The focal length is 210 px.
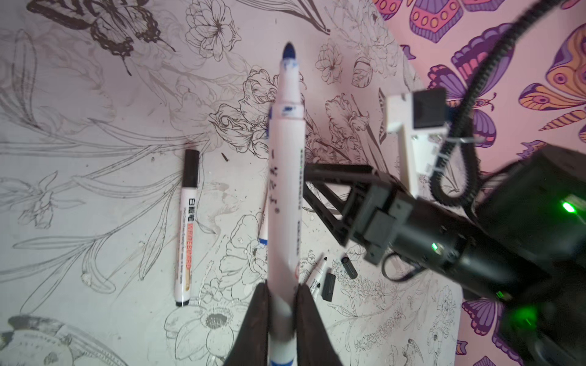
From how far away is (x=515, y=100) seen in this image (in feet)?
1.506

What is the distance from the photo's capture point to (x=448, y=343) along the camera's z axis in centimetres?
57.8

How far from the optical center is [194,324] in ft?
0.685

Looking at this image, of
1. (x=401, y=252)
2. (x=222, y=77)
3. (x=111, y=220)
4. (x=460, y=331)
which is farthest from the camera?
(x=460, y=331)

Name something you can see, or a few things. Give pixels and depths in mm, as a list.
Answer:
- uncapped blue pen [285, 177]: 75 mm
- bench [95, 221]: 166 mm

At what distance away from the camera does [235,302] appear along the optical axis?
23.2 cm

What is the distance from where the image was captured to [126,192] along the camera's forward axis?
0.583 ft

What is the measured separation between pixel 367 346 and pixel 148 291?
0.378 meters

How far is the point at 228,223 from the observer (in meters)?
0.227

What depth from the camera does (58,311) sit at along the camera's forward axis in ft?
0.509

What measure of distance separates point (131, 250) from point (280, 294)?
16.4cm

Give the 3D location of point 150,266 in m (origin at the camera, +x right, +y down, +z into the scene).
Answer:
(-0.119, 0.075, 0.188)

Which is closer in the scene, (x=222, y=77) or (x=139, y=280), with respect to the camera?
(x=139, y=280)

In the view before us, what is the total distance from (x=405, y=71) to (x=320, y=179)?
39.4cm

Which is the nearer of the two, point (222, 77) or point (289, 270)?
point (289, 270)

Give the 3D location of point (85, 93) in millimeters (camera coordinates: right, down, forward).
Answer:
(-155, -63, 162)

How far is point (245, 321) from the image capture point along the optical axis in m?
0.071

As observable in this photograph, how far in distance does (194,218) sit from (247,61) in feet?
0.568
